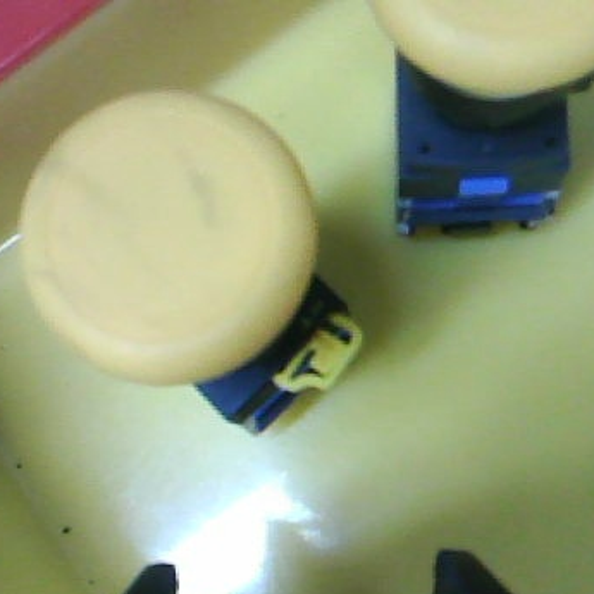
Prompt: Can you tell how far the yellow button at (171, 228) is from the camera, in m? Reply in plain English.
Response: 0.107 m.

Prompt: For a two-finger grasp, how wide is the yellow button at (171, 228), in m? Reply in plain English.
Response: It measures about 0.038 m.

